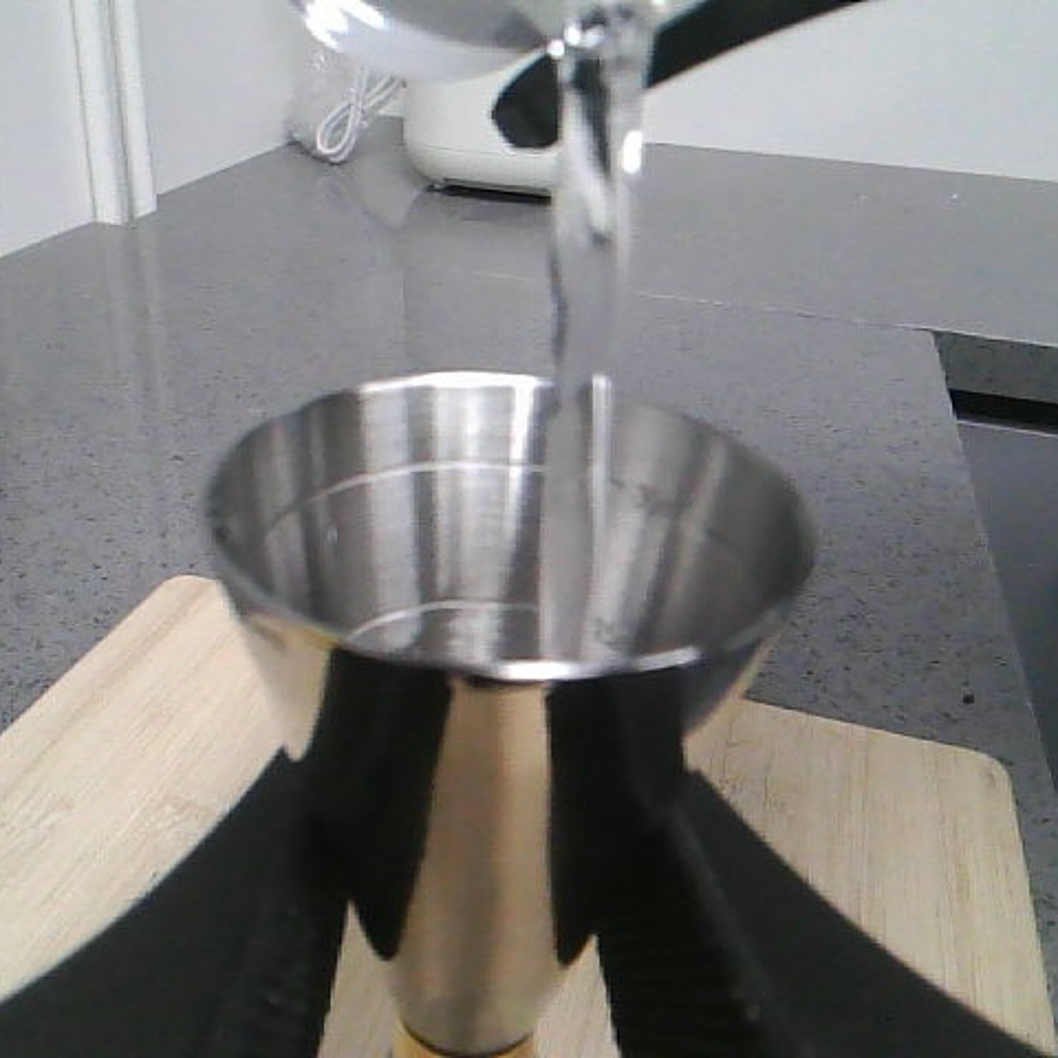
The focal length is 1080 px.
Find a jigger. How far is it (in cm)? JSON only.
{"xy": [488, 776], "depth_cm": 6.9}
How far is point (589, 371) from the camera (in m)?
0.103
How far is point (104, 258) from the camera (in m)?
0.761
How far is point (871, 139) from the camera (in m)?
1.219
